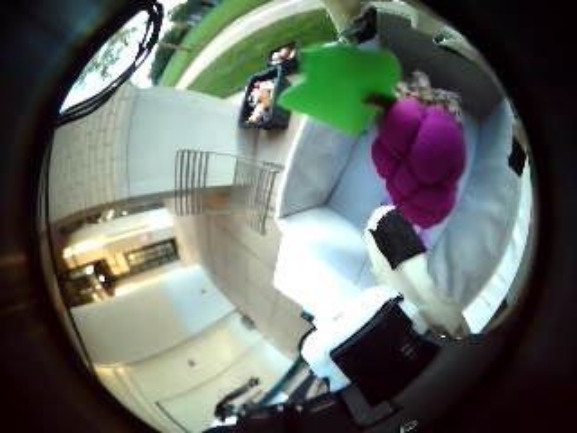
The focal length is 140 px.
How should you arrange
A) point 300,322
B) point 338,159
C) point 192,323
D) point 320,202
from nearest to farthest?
point 338,159
point 320,202
point 300,322
point 192,323

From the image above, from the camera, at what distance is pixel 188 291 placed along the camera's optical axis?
279.8cm

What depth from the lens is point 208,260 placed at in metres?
2.968

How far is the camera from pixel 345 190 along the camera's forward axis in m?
0.238

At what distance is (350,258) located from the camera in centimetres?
14.8

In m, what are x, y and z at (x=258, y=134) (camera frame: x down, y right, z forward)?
(-0.832, -0.296, 1.311)

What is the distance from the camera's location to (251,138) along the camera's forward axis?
1.281 m

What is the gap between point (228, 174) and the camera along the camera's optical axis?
1.216m

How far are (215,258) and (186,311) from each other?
164.0 cm

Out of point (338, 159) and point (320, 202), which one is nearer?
point (338, 159)

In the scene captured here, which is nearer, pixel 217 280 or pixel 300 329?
pixel 300 329

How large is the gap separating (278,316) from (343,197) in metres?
2.239

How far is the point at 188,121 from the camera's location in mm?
776

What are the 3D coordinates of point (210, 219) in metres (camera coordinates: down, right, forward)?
(0.113, -1.455, 2.398)

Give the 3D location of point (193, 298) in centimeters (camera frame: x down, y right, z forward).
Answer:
(215.1, -234.0, 266.5)

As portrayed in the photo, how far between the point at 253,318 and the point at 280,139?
10.142 ft

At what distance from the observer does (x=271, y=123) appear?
95.3 centimetres

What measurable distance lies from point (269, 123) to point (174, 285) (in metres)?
4.453

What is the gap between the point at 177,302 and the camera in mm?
2436

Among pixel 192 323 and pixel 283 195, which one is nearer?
pixel 283 195

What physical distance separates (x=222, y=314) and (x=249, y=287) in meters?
1.487

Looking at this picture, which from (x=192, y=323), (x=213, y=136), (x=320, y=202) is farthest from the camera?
(x=192, y=323)

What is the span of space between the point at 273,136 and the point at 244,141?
291 mm
